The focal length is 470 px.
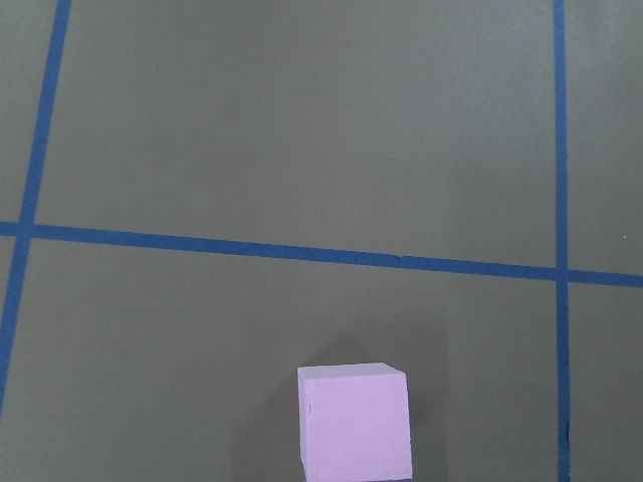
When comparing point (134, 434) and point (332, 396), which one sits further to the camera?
point (134, 434)

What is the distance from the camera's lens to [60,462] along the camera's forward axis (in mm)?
308

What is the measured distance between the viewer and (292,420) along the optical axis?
331 millimetres

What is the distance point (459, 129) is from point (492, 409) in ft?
0.72

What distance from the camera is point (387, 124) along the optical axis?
1.213 feet

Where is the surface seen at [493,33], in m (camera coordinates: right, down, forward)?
(0.145, -0.177, 0.393)

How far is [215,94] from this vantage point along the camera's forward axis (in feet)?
1.16

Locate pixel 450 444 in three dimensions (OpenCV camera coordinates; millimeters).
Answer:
(95, 148, 343)

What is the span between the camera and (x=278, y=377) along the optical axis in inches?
13.12

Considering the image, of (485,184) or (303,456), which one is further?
(485,184)

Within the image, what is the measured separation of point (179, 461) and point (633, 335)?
14.18 inches

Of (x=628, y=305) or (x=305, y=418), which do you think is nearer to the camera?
(x=305, y=418)

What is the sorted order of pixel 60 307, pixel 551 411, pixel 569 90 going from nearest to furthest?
pixel 60 307 → pixel 551 411 → pixel 569 90

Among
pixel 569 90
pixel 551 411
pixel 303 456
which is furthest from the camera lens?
pixel 569 90

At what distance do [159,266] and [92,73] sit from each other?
0.500 ft

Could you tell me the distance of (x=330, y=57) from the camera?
37.1 centimetres

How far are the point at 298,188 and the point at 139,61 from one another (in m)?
0.15

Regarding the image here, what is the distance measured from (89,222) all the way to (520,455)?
1.179 feet

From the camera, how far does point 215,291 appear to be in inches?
13.21

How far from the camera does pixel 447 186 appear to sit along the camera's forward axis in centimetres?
36.9

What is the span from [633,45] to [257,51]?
1.083 feet

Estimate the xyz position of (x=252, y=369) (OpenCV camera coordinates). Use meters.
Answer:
(-0.049, 0.090, 0.332)

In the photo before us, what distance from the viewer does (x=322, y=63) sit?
369mm
